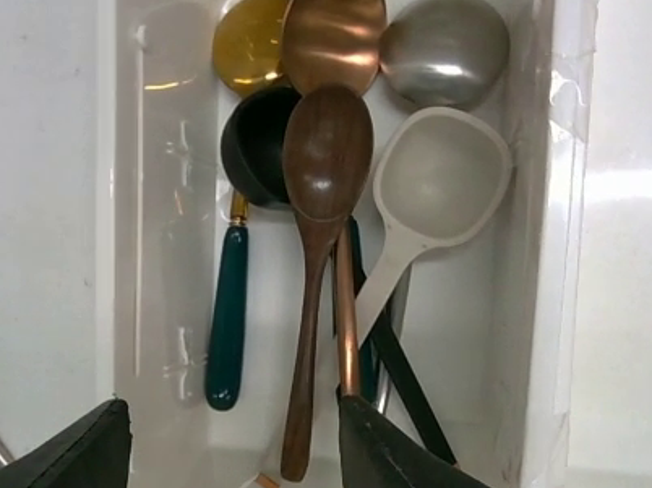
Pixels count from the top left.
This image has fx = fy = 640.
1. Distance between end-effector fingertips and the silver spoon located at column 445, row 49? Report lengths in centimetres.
18.0 centimetres
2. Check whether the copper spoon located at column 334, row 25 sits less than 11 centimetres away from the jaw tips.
no
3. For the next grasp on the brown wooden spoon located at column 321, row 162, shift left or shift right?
right
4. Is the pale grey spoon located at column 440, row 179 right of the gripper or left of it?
right
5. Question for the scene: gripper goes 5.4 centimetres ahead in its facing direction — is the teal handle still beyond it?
yes
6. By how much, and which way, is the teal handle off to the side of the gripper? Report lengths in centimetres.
left 0.6 centimetres
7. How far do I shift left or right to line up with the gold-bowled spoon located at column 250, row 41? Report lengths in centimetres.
right 0.4 centimetres
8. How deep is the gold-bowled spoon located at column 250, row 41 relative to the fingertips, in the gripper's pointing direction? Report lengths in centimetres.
18.7 centimetres
